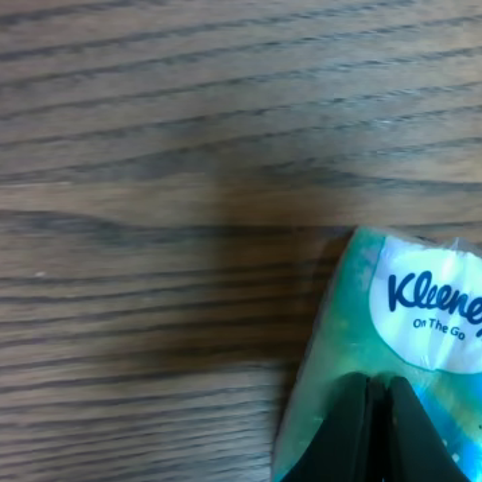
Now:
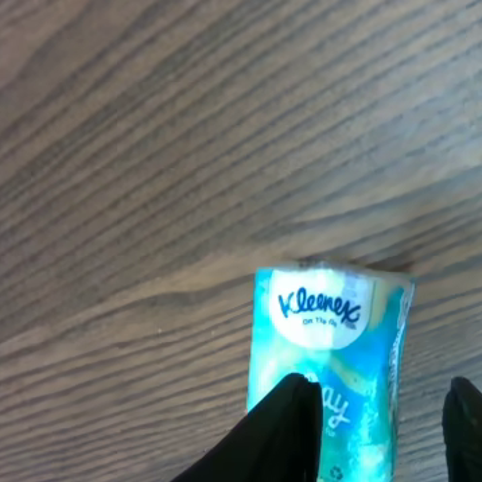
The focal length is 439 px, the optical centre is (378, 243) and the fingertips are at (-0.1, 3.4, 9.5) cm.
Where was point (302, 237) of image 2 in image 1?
[340, 195]
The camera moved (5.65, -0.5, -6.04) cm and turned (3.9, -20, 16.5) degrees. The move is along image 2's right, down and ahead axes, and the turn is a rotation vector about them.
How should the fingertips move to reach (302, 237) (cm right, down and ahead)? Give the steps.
In image 1: (340, 195)
Lens distortion: small
Without the rotation = (340, 195) rotated by (-3.9, 20, -16.5) degrees = (485, 215)
Disparity in x = 485 - 302 = 183 px
Pixels from centre = 485 - 378 = 107 px
Depth = (focal length · move right - pixels from centre · move ahead) / disparity = (439 · 5.65 - 107 · (-6.04)) / 183 = (2480.35 - (-646.28)) / 183 = 3126.63 / 183 = 17.1 cm
Right of the camera = (x - centre x) · depth / focal length = (302 - 378) · 17.1 / 439 = -3.0 cm
Down from the camera = (y - centre y) · depth / focal length = (237 - 243) · 17.1 / 439 = -0.2 cm
Offset = (right, down, depth) - fingertips = (-3.0, -0.2, 17.1) - (-0.1, 3.4, 9.5) = (-2.9, -3.6, 7.6) cm
Between the fingers? no
